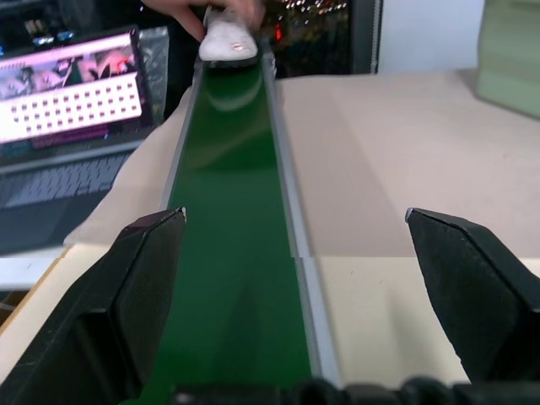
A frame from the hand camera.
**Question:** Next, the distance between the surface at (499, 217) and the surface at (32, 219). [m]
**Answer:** Estimated: 0.531 m.

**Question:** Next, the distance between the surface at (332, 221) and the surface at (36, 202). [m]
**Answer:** Estimated: 0.436 m.

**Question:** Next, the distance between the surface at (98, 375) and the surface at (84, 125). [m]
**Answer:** Estimated: 0.586 m.

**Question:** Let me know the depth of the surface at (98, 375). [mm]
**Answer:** Looks like 62 mm.

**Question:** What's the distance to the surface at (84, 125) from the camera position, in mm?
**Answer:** The surface at (84, 125) sits about 552 mm away.

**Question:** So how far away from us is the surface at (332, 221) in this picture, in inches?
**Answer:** About 10.6 in from the camera.

